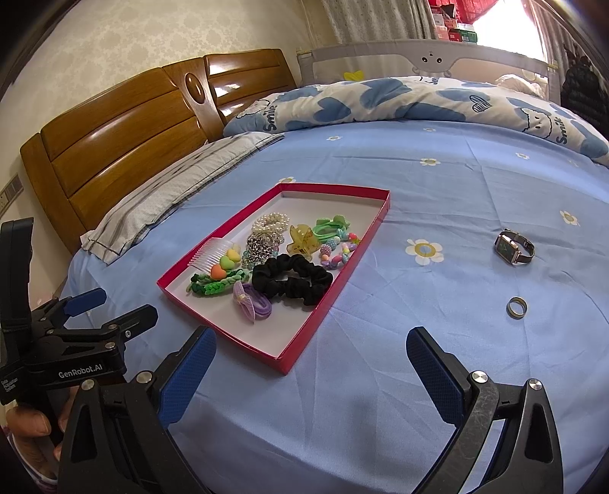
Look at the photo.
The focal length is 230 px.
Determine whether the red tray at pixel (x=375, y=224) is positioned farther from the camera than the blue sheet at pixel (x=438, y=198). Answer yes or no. No
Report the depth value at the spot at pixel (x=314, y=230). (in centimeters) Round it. 31cm
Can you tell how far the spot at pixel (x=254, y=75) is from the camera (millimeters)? 1116mm
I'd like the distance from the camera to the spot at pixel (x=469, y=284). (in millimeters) 200mm
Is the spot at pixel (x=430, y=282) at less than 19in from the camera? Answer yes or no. Yes
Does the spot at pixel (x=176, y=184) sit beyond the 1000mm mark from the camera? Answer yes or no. No
